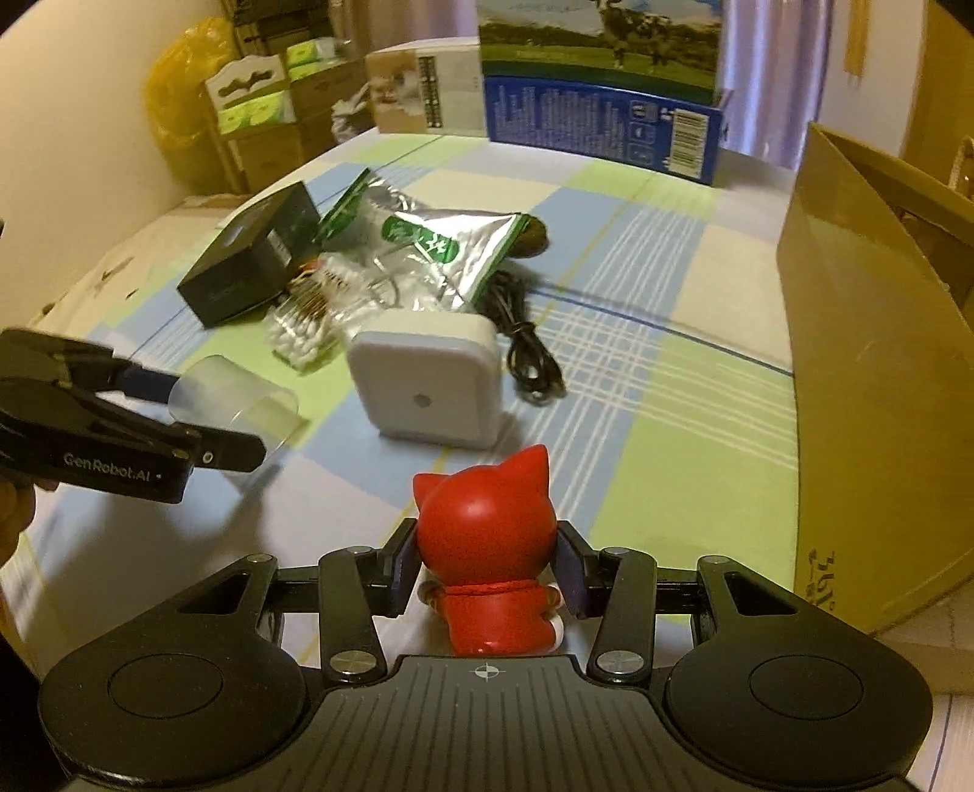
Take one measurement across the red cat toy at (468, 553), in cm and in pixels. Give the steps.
Real size ~ 3.7 cm
Edge pixels: (421, 556), (553, 548)
Size in pixels = sqrt((553 - 421)**2 + (556 - 548)**2) = 132 px
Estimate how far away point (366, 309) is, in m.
0.261
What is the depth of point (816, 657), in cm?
4.9
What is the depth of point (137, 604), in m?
0.165
